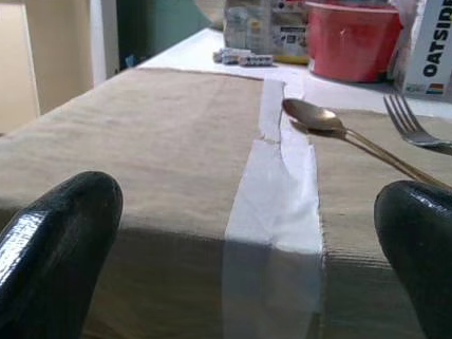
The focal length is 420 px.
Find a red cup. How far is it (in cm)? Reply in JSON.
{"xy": [353, 35], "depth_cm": 46.1}
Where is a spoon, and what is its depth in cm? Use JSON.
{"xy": [322, 120], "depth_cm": 33.7}
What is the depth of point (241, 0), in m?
0.576
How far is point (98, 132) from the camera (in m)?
0.312
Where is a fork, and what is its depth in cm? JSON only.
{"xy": [401, 115], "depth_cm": 37.5}
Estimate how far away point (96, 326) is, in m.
0.237
